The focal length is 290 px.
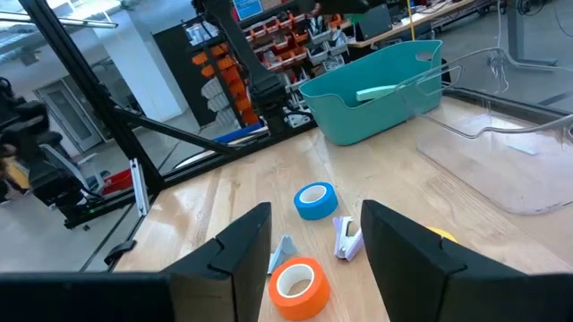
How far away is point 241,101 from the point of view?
2.833 meters

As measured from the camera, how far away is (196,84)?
411.1cm

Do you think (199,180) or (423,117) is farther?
(199,180)

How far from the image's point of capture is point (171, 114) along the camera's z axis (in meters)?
5.264

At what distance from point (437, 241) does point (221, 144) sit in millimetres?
714

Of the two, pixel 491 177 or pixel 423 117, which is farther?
pixel 423 117

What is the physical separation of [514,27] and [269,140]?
3.080 metres

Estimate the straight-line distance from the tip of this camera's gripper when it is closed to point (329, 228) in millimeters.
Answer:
298

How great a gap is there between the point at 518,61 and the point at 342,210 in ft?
10.717

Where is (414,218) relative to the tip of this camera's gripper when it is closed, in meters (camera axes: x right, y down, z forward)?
(0.143, 0.049, 0.243)

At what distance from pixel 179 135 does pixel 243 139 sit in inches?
8.08

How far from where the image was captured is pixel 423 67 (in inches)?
24.78

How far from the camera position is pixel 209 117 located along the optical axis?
4.323 meters

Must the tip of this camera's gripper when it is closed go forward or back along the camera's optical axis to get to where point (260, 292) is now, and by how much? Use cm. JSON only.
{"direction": "back", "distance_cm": 2.5}

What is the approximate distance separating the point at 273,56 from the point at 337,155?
6.876ft

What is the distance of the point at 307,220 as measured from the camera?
16.88 inches

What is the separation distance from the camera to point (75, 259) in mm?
2443

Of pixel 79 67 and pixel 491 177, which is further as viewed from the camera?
pixel 79 67

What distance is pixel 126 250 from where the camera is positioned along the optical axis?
0.552 meters

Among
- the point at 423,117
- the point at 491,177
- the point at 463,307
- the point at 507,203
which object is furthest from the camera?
the point at 423,117

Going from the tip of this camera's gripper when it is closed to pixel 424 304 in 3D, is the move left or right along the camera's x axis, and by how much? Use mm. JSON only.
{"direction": "right", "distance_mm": 21}

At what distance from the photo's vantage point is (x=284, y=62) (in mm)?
2384

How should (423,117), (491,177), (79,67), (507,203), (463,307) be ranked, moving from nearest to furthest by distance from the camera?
1. (463,307)
2. (507,203)
3. (491,177)
4. (423,117)
5. (79,67)

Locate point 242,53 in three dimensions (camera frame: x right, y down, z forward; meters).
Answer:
(-0.112, -0.267, 0.701)

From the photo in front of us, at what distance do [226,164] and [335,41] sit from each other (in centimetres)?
191.2

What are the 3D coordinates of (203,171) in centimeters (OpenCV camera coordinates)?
(-22.4, 2.1, 76.6)

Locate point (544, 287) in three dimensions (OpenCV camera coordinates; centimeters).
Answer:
(3.4, 1.6, 3.8)
